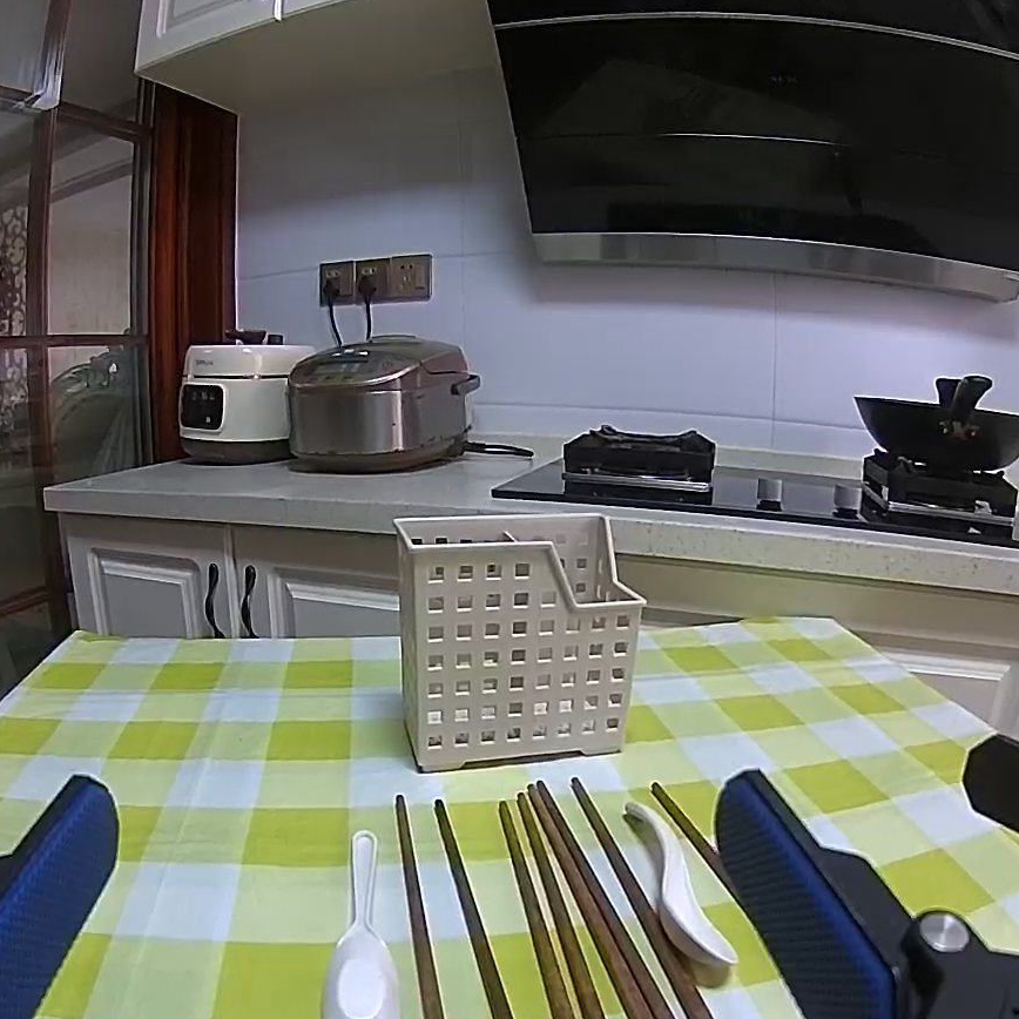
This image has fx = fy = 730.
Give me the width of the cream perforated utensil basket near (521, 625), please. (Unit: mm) 147 mm
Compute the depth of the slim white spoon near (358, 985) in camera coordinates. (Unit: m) 0.253 m
